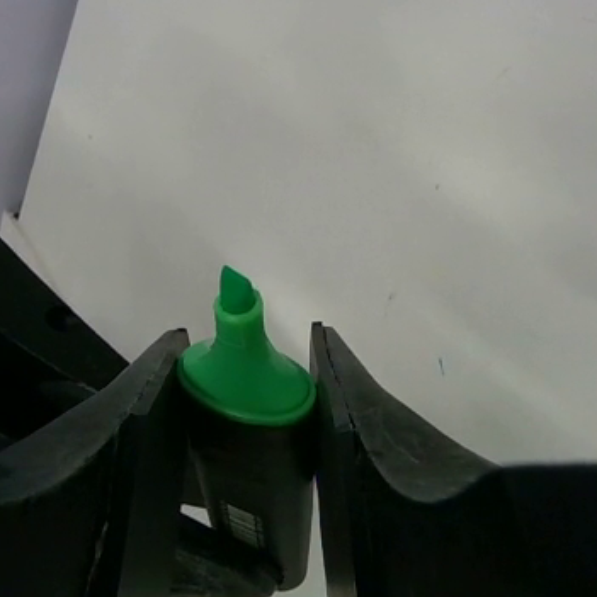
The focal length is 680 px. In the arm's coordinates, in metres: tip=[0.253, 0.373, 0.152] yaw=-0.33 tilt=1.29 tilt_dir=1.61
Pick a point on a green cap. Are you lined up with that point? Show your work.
Green cap: pixel (235, 371)
Spot straight below the gripper: (543, 365)
Error right in the picture: about 0.026 m (measured parallel to the ground, though from here the point appears left of the landing spot)
Error up in the picture: about -0.008 m
Picture right, in the arm's axes = (cos(yaw), sin(yaw)) = (cos(-0.33), sin(-0.33)) = (0.946, -0.324)
Picture up, in the arm's axes = (-sin(yaw), cos(yaw)) = (0.324, 0.946)
Move = error right * picture right + error up * picture up = 0.026 * (0.946, -0.324) + (-0.008) * (0.324, 0.946) = (0.022, -0.016) m
Target = tip + move = (0.253, 0.373) + (0.022, -0.016) = (0.275, 0.357) m
Distance to move = sqrt(0.022^2 + (-0.016)^2) = 0.027 m
Lined up (within 0.02 m)? 0.027 >= 0.02, so no
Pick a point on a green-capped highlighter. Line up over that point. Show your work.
Green-capped highlighter: pixel (250, 409)
Spot straight below the gripper: (543, 365)
Error right in the picture: about 0.040 m (measured parallel to the ground, though from here the point appears left of the landing spot)
Error up in the picture: about -0.015 m
Picture right, in the arm's axes = (cos(yaw), sin(yaw)) = (cos(-0.33), sin(-0.33)) = (0.946, -0.324)
Picture up, in the arm's axes = (-sin(yaw), cos(yaw)) = (0.324, 0.946)
Move = error right * picture right + error up * picture up = 0.040 * (0.946, -0.324) + (-0.015) * (0.324, 0.946) = (0.033, -0.027) m
Target = tip + move = (0.253, 0.373) + (0.033, -0.027) = (0.286, 0.346) m
Distance to move = sqrt(0.033^2 + (-0.027)^2) = 0.043 m
Lined up before moving (within 0.02 m)? 0.043 >= 0.02, so no
